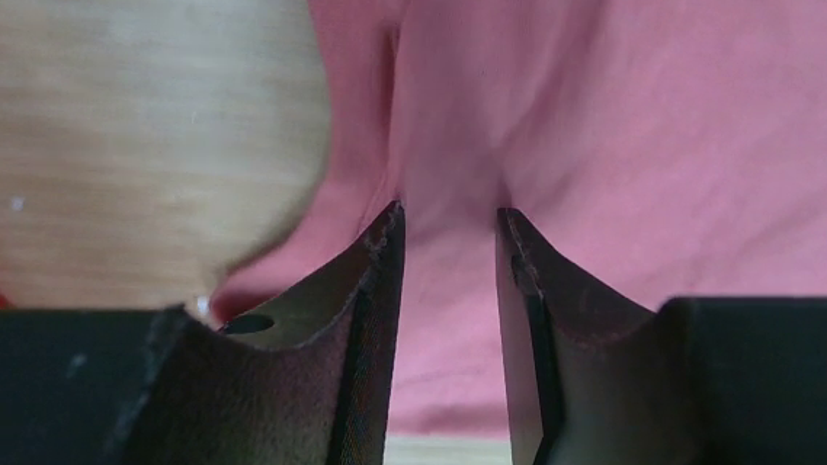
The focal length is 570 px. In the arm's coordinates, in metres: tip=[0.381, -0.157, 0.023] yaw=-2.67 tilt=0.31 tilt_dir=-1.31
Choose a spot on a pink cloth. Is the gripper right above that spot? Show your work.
Pink cloth: pixel (654, 18)
Where the gripper would land: (451, 201)
Gap right in the picture: about 0.046 m
Gap up in the picture: about 0.052 m
Picture right, in the arm's axes = (cos(yaw), sin(yaw)) = (cos(-2.67), sin(-2.67)) = (-0.891, -0.454)
Picture up, in the arm's axes = (-sin(yaw), cos(yaw)) = (0.454, -0.891)
Move = gap right * picture right + gap up * picture up = 0.046 * (-0.891, -0.454) + 0.052 * (0.454, -0.891) = (-0.017, -0.067) m
Goal = tip + move = (0.381, -0.157) + (-0.017, -0.067) = (0.364, -0.224) m
Distance to move = sqrt((-0.017)^2 + (-0.067)^2) = 0.069 m
Lined up (within 0.02 m)? 0.069 >= 0.02, so no
